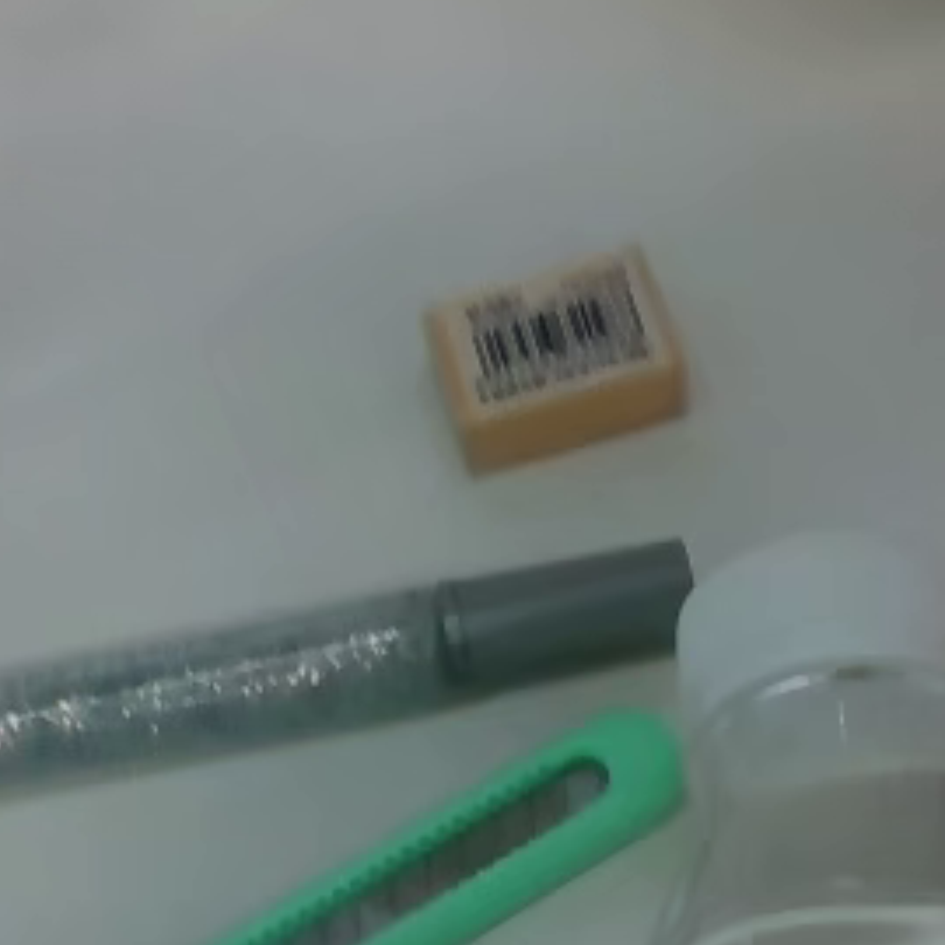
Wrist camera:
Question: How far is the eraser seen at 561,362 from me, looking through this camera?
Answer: Around 283 mm.

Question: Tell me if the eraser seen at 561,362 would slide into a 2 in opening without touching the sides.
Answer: Yes.

